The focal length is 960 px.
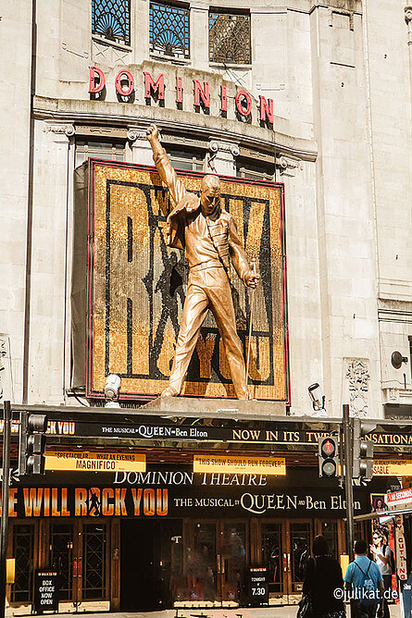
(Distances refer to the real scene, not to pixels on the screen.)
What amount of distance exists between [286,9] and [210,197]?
8.57 metres

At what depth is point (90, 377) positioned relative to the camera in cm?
2247

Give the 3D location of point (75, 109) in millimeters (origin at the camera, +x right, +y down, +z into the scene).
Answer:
(-3296, -5038, 24156)

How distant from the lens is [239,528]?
23328 millimetres

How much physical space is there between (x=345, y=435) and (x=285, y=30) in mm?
15951

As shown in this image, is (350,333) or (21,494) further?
(350,333)

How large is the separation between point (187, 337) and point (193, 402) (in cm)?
156

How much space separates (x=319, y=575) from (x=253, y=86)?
1909cm

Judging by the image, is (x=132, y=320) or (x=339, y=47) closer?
(x=132, y=320)

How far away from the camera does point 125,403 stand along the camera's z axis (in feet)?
76.2

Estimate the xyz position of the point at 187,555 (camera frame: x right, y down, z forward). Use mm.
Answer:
(-437, 5823, 22578)

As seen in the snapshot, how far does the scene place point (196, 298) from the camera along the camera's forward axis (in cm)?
2234

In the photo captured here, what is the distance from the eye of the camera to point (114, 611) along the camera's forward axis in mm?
21312

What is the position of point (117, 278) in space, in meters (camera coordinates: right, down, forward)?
(-2.16, -0.73, 23.20)

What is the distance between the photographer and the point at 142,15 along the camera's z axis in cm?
2705

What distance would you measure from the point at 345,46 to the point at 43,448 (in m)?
17.3

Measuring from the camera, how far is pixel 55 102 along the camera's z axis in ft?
79.2

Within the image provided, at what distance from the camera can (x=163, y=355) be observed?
23.6 m

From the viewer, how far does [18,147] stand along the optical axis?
2306cm

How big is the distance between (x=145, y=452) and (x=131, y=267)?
472 centimetres
